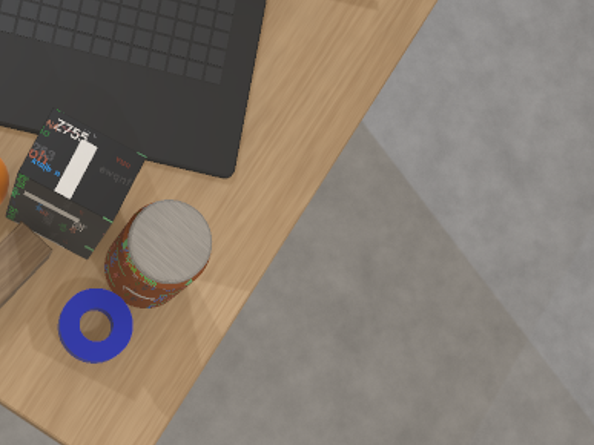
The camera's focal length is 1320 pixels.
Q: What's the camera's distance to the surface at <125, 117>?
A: Seen from the camera, the surface at <125, 117> lies at a depth of 1.28 meters.
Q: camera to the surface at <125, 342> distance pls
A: In camera coordinates, the surface at <125, 342> has a depth of 1.23 meters.
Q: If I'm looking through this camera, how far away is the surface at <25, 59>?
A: The distance between the lens and the surface at <25, 59> is 1.26 meters.
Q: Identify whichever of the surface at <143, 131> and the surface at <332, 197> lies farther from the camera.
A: Between the surface at <143, 131> and the surface at <332, 197>, the object deeper in the scene is the surface at <332, 197>.
